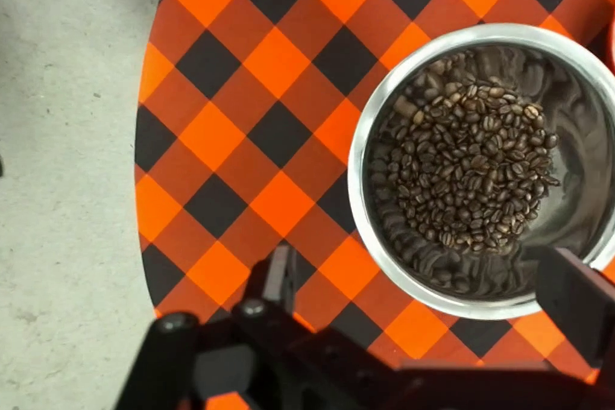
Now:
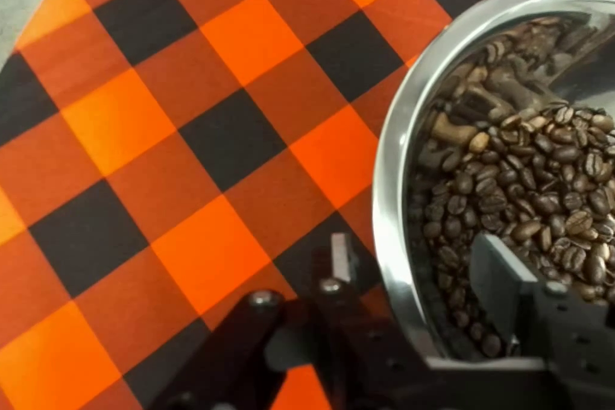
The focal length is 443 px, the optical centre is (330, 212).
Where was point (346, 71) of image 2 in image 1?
[340, 75]
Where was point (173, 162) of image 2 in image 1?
[249, 156]
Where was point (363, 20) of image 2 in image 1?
[346, 32]
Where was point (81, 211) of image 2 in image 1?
[207, 193]
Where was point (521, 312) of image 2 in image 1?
on the gripper
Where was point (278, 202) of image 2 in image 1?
[313, 169]
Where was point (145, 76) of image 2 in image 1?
[218, 105]
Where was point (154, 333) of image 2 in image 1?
[263, 250]
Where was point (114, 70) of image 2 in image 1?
[199, 105]
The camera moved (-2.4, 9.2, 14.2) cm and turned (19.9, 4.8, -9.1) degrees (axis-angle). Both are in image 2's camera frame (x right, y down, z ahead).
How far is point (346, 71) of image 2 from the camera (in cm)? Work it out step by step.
Match in image 1: (340, 75)
Lens distortion: small
Without the rotation = (340, 75) rotated by (-19.9, -4.8, 9.1) degrees = (312, 233)
Shift in y = 233 − 71 = 162 px
Pixels from centre = 233 − 212 = 21 px
Depth = (focal length × move down − pixels from centre × move ahead) / shift = (443 × 9.2 − 21 × 14.2) / 162 = (4075.6 − 298.2) / 162 = 3777.4 / 162 = 23.3 cm
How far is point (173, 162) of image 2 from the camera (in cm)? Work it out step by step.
Match in image 1: (249, 156)
Lens distortion: small
Without the rotation = (249, 156) rotated by (-19.9, -4.8, 9.1) degrees = (206, 296)
Shift in y = 296 − 162 = 134 px
Pixels from centre = 296 − 212 = 84 px
Depth = (focal length × move down − pixels from centre × move ahead) / shift = (443 × 9.2 − 84 × 14.2) / 134 = (4075.6 − 1192.8) / 134 = 2882.8 / 134 = 21.5 cm
